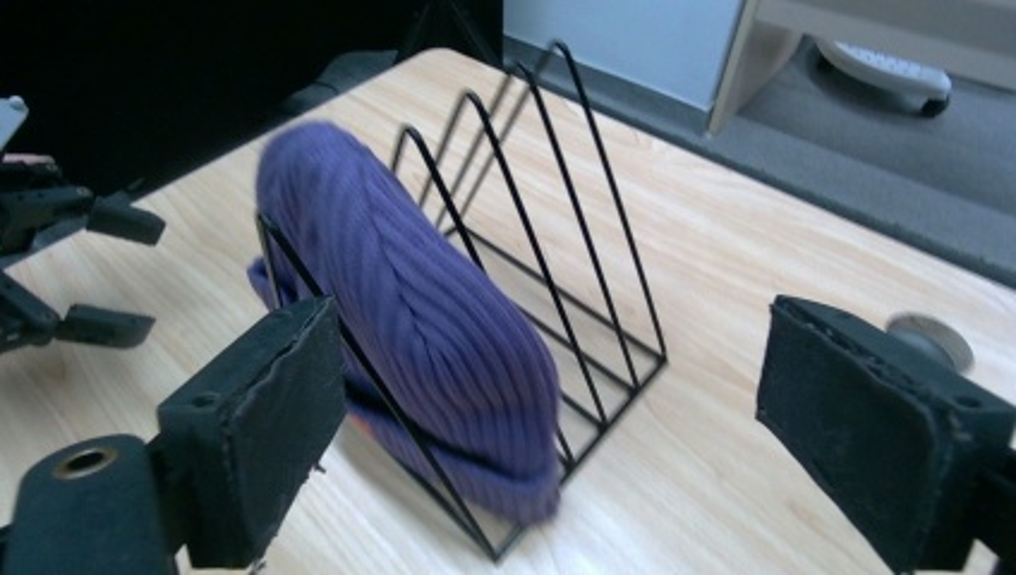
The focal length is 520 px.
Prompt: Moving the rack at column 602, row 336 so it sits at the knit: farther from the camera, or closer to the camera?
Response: closer

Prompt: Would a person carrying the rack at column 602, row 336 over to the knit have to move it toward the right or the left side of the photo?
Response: left

